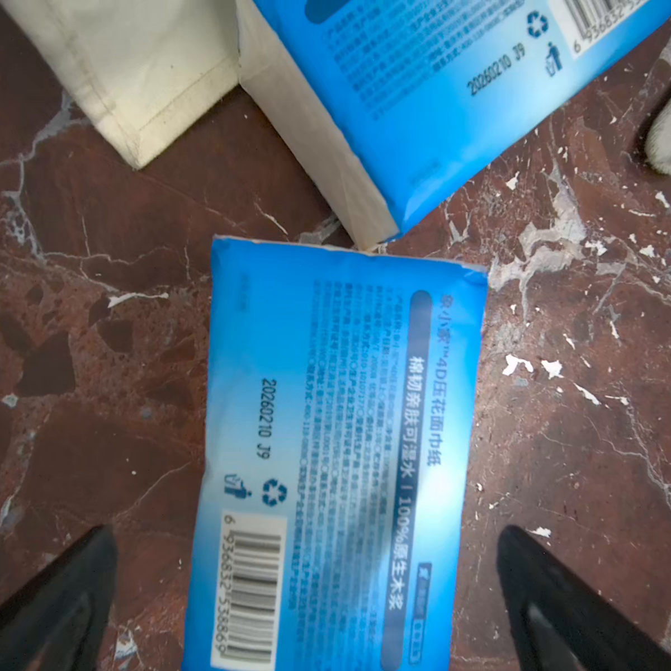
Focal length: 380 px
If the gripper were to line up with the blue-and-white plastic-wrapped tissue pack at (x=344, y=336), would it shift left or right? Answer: right
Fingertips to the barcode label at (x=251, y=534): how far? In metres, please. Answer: 0.029 m
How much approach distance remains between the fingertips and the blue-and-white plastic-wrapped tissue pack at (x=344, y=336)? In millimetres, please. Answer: 41 mm
